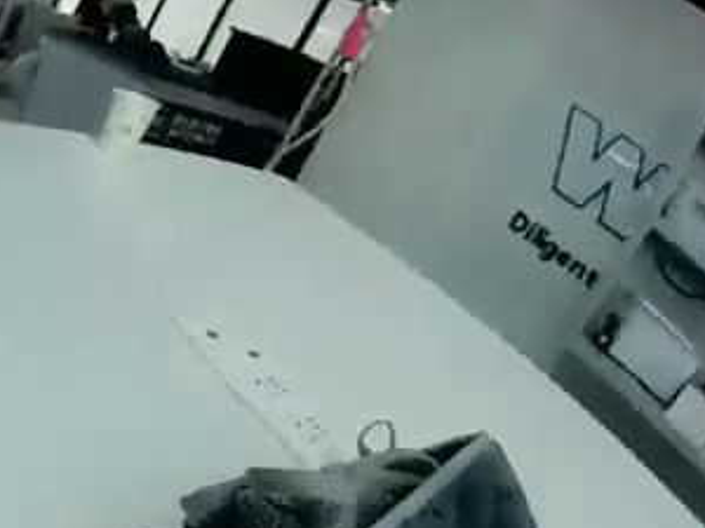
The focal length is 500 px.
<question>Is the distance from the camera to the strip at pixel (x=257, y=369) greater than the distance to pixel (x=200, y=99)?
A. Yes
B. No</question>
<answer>B</answer>
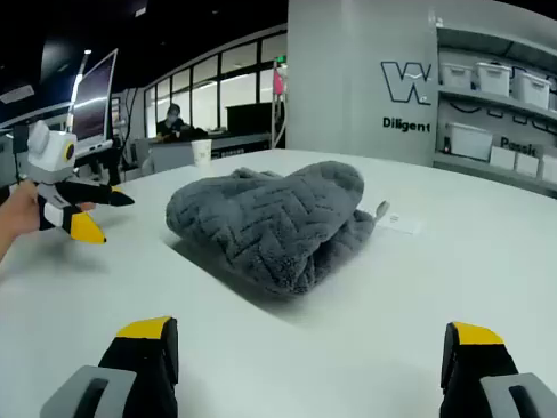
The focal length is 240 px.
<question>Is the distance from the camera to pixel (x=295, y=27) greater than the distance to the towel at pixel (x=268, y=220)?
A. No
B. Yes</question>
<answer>B</answer>
